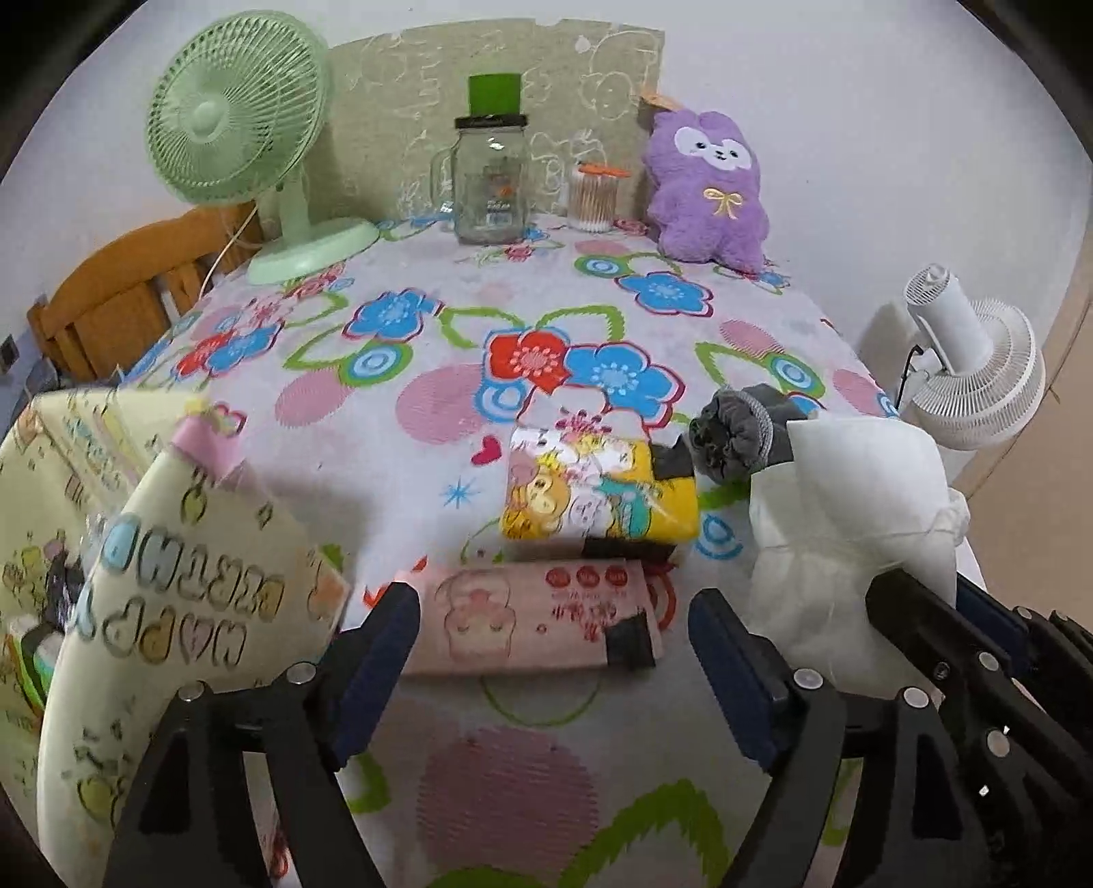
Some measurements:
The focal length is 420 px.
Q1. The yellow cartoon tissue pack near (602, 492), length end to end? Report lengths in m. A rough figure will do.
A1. Best guess, 0.07m.

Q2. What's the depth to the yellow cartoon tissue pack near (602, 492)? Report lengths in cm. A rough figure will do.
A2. Around 15cm.

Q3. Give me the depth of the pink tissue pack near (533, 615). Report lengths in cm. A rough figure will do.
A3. Looks like 14cm.

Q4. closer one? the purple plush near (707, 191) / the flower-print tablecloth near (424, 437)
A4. The flower-print tablecloth is in front.

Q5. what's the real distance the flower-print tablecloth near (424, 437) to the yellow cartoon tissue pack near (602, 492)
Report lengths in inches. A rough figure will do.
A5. The distance is about 4in.

